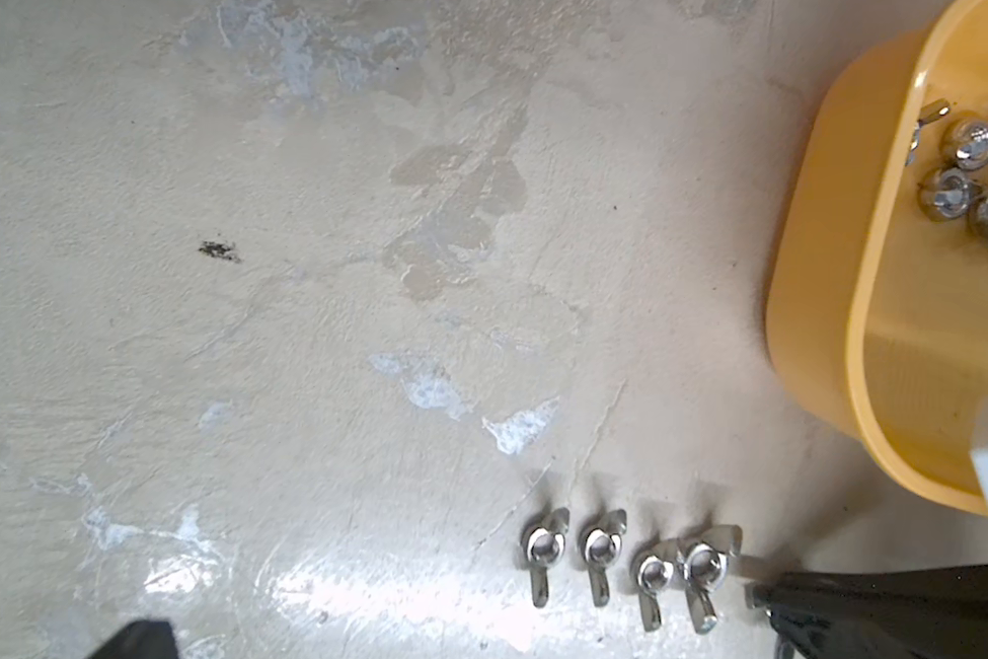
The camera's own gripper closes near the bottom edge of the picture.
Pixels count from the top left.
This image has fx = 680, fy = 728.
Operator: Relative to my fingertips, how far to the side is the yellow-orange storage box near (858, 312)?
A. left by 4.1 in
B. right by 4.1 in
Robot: B
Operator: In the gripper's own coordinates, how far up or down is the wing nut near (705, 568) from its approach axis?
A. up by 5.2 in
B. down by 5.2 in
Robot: B
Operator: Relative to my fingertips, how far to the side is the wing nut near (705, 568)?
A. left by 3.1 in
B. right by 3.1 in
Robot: B
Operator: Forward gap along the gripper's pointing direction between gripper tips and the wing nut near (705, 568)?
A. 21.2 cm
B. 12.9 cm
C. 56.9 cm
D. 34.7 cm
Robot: B
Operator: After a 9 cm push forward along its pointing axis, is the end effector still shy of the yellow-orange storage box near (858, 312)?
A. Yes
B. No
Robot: A
